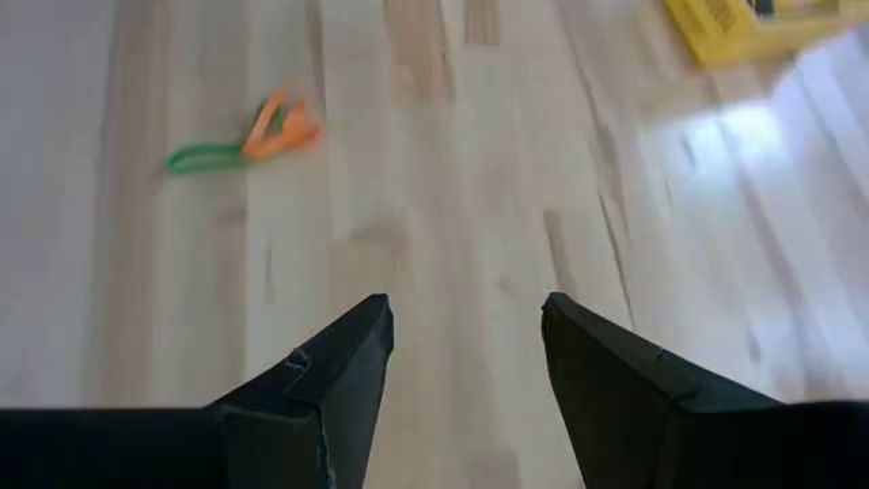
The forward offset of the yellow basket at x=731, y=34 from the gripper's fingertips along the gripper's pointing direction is 10 in.
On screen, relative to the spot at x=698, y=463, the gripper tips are higher.
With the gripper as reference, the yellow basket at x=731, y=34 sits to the right.
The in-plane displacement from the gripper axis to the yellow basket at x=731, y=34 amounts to 8 in to the right and 3 in up.
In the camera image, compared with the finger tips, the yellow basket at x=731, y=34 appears higher.
